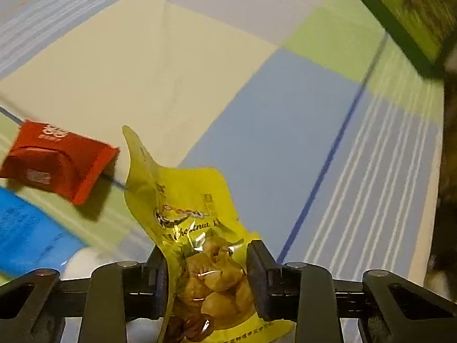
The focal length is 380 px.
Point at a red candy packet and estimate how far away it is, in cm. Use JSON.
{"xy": [55, 157], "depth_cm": 17.9}
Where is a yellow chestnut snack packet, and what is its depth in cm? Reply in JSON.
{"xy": [190, 228], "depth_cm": 13.3}
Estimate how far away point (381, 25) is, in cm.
33.5
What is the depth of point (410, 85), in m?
0.284
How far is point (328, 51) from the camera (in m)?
0.292
